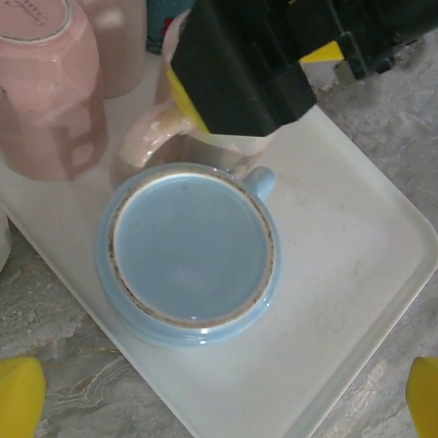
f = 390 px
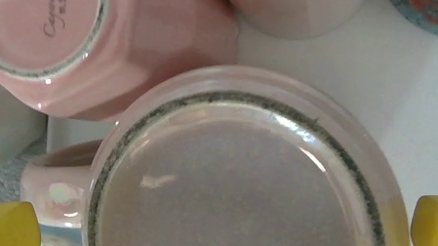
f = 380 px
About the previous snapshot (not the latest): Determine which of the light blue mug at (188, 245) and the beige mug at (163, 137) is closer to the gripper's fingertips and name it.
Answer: light blue mug
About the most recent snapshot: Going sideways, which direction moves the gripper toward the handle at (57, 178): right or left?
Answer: left
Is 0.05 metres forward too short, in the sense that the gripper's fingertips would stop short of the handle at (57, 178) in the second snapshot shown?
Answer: no
